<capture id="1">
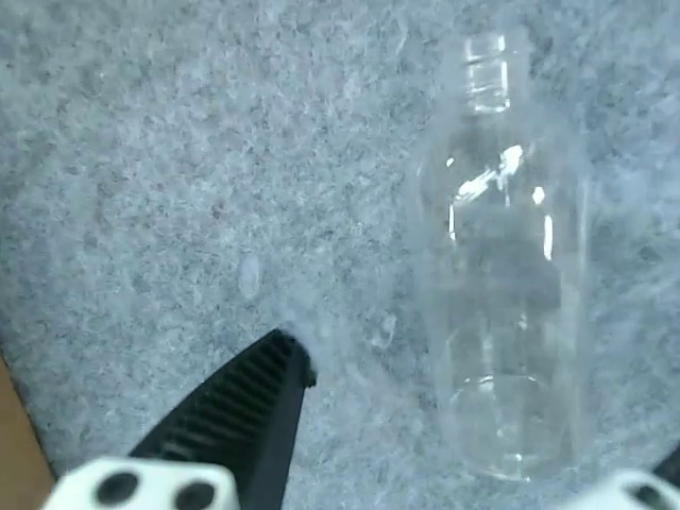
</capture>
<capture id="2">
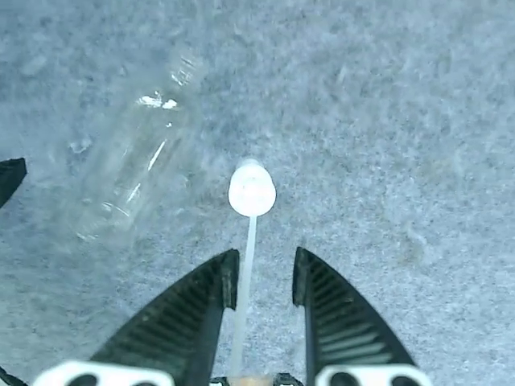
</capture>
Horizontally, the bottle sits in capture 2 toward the left.
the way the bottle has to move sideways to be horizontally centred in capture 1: left.
